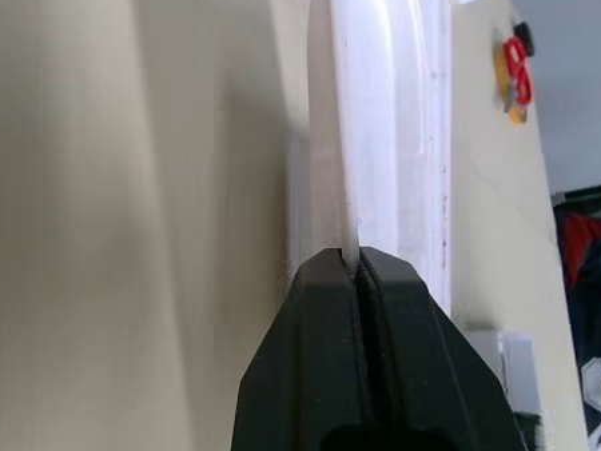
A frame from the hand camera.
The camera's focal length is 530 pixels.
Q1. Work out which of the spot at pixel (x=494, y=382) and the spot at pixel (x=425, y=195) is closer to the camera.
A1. the spot at pixel (x=494, y=382)

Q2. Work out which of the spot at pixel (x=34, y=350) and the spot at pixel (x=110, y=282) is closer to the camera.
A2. the spot at pixel (x=34, y=350)

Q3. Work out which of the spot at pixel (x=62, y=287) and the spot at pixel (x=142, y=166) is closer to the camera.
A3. the spot at pixel (x=62, y=287)

